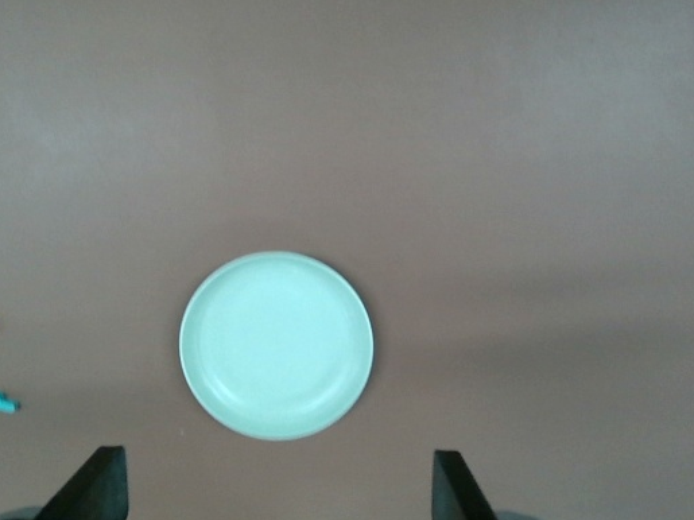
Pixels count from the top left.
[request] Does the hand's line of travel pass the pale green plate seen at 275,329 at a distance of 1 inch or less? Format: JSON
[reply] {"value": false}
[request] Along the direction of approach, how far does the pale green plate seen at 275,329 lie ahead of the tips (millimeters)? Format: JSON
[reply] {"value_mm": 386}
